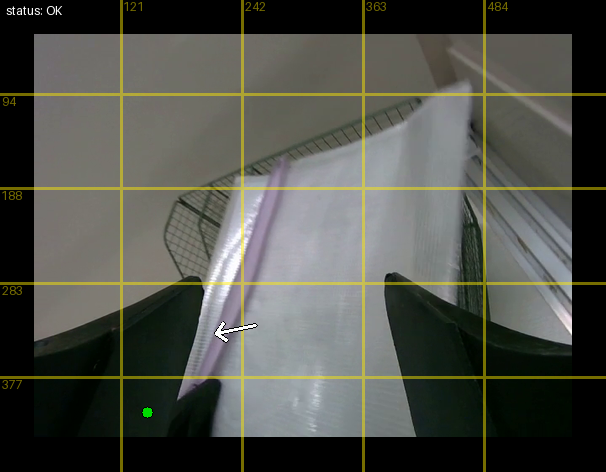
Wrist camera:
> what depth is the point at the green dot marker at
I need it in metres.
0.097
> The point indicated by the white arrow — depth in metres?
0.325
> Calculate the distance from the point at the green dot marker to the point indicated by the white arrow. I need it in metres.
0.235
